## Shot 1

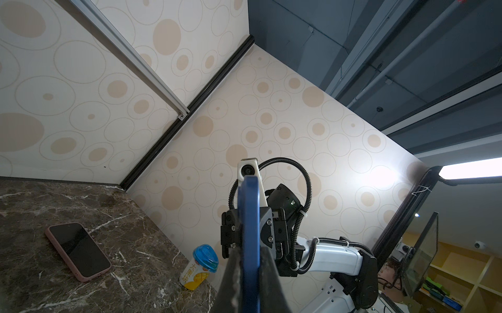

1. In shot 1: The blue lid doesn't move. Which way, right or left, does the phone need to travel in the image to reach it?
right
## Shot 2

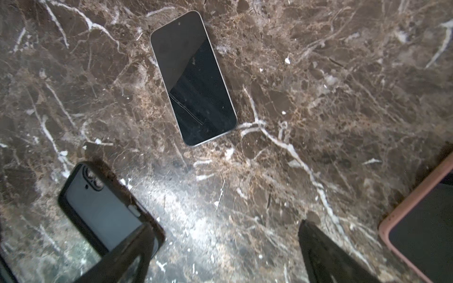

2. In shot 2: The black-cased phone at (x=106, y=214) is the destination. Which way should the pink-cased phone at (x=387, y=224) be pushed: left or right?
left
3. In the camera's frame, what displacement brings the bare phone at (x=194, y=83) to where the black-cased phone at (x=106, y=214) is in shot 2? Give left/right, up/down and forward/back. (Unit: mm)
121 left, 157 down, 19 forward
